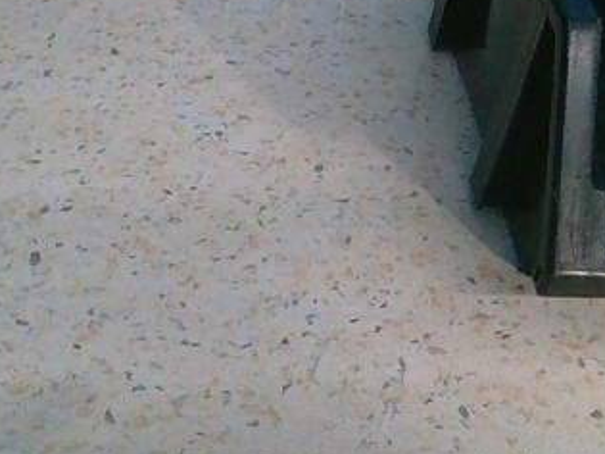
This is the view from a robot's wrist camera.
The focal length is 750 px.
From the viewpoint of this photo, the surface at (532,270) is 22.3 centimetres away.
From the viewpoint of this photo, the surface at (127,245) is 22.0 centimetres away.
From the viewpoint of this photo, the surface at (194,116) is 26.4 centimetres away.
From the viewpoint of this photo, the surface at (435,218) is 24.1 centimetres away.
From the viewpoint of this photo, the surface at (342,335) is 20.6 centimetres away.
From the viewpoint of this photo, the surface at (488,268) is 22.9 centimetres away.
